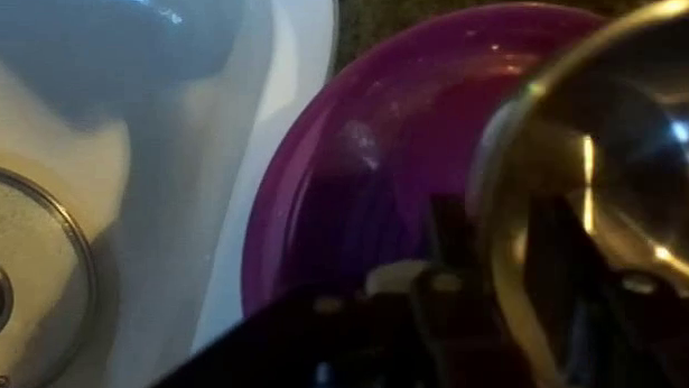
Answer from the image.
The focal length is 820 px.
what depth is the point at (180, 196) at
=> About 49.4 centimetres.
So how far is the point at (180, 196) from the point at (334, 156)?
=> About 23.2 centimetres.
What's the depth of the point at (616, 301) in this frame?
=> About 12.5 centimetres.
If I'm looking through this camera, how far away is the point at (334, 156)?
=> About 28.2 centimetres.
